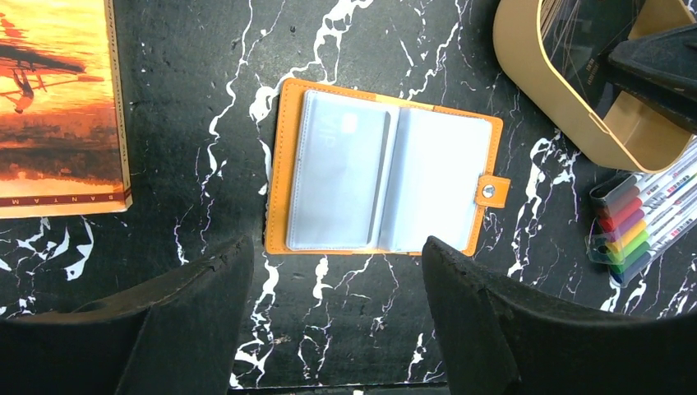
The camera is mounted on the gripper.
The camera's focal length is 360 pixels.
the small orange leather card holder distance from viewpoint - 23 cm
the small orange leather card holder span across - 10 cm
